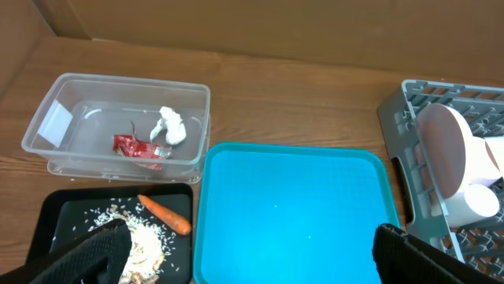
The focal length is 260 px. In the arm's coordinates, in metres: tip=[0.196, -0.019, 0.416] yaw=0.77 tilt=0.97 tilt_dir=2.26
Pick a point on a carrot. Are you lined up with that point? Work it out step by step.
Carrot: at (174, 220)
Where the gripper would land, going straight down: (224, 275)
Gap right in the image: about -0.098 m
Gap up in the image: about 0.091 m
Image right, in the arm's axes = (cos(yaw), sin(yaw)) = (cos(0.77), sin(0.77)) = (0.718, 0.696)
Image up, in the arm's axes = (-sin(yaw), cos(yaw)) = (-0.696, 0.718)
Move = gap right * image right + gap up * image up = -0.098 * (0.718, 0.696) + 0.091 * (-0.696, 0.718) = (-0.134, -0.003) m
New position = tip + move = (0.196, -0.019) + (-0.134, -0.003) = (0.062, -0.022) m
Distance to move = sqrt((-0.134)^2 + (-0.003)^2) = 0.134 m
Lined up (within 0.02 m)? 0.134 >= 0.02, so no
